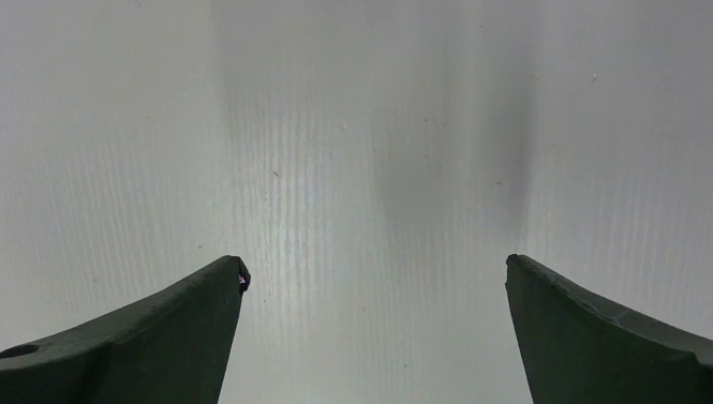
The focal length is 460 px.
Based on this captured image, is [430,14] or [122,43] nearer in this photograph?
[430,14]

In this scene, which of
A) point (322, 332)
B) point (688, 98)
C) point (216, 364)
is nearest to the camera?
point (216, 364)

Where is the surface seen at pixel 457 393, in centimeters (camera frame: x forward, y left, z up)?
(24.5, -5.5, -10.4)

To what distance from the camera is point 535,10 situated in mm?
203

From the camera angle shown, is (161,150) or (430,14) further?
(161,150)

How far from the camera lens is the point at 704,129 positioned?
0.653ft

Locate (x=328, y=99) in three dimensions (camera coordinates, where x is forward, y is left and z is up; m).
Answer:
(0.226, 0.013, 0.050)

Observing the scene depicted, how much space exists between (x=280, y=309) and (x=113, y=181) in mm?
114

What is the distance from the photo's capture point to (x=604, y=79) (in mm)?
203

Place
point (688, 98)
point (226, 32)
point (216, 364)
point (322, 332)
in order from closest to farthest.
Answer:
point (216, 364)
point (688, 98)
point (226, 32)
point (322, 332)

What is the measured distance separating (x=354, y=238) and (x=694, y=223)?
16.1 centimetres

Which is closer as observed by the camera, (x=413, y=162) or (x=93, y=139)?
(x=413, y=162)

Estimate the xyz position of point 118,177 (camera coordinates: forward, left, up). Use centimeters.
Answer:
(25.4, 12.8, 1.3)

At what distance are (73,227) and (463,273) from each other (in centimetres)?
21.7

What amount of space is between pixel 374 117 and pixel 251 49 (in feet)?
0.224

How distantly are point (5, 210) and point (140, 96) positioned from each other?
11.1 centimetres

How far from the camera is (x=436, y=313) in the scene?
0.780 ft

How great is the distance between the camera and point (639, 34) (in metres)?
0.197

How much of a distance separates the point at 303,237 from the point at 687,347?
188mm

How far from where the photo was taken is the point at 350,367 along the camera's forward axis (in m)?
0.253

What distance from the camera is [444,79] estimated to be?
0.215 meters

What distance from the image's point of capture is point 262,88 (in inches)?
9.10

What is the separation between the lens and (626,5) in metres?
0.196
